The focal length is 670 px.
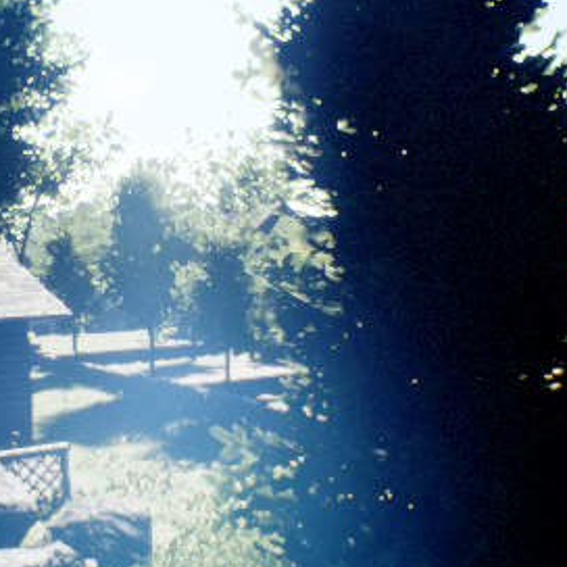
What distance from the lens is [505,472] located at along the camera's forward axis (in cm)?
589

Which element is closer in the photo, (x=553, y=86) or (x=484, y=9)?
(x=553, y=86)

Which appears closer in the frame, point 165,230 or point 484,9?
point 484,9

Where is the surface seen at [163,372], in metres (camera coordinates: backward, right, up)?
(-32.01, -5.98, -4.35)

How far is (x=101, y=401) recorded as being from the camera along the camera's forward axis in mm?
23511

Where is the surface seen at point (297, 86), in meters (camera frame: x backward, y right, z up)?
(-7.44, 0.09, 2.13)

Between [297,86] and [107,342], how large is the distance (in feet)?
155

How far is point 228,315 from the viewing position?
20932mm

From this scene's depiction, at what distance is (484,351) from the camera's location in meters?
7.34

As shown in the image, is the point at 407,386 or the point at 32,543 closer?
the point at 407,386

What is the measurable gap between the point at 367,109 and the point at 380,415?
3242 millimetres

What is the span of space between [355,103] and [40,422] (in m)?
16.1

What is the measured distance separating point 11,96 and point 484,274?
182 feet

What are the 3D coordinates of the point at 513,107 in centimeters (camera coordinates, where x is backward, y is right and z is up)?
(-630, 191, 152)

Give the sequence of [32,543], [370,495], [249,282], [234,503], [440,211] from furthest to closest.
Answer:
[249,282], [234,503], [32,543], [440,211], [370,495]

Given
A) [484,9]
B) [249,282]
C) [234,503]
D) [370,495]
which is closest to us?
[370,495]

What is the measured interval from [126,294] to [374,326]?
20.2m

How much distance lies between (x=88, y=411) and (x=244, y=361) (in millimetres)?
15175

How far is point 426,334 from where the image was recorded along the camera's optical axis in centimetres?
659

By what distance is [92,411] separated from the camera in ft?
70.5

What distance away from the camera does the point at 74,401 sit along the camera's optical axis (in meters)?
23.6

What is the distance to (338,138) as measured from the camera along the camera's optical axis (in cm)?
753

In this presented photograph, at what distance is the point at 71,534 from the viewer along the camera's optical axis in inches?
369
